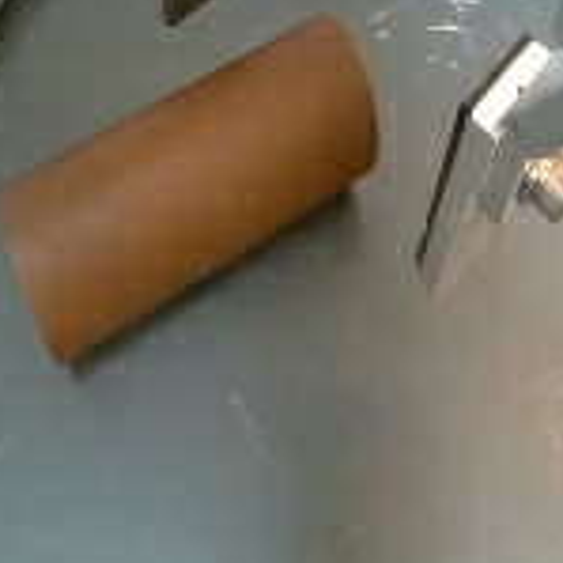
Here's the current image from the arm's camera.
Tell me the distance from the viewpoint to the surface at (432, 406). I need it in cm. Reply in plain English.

From the viewpoint of this photo, the surface at (432, 406) is 16.1 cm away.

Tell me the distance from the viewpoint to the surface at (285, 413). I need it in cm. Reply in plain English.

From the viewpoint of this photo, the surface at (285, 413) is 16.1 cm away.

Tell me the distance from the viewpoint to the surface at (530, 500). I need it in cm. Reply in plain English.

From the viewpoint of this photo, the surface at (530, 500) is 14.9 cm away.

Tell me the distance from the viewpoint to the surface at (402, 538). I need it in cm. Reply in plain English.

From the viewpoint of this photo, the surface at (402, 538) is 14.7 cm away.

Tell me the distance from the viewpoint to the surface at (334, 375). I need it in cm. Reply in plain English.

From the viewpoint of this photo, the surface at (334, 375) is 16.5 cm away.

